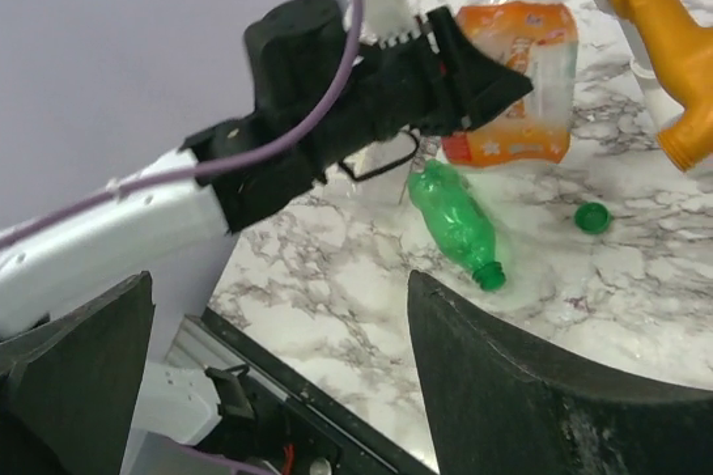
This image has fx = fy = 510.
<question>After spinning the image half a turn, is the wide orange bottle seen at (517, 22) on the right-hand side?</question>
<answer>no</answer>
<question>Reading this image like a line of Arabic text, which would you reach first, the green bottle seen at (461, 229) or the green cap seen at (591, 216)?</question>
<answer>the green cap</answer>
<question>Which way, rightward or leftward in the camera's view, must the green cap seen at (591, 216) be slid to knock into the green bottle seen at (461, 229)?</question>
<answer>leftward</answer>
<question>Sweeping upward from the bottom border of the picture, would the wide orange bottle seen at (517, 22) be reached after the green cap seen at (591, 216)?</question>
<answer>yes</answer>
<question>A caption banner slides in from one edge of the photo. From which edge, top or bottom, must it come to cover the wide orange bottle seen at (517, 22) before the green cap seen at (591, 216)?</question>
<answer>top</answer>
